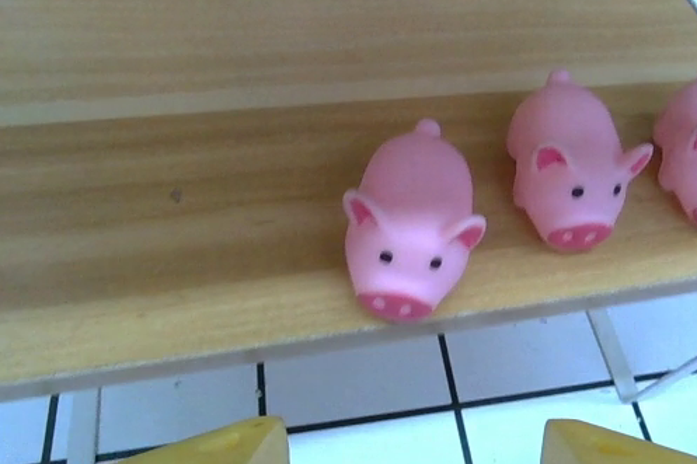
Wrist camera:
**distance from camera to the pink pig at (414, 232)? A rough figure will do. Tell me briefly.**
Estimated at 13cm.

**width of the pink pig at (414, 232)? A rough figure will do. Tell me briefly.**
I'd estimate 3cm.

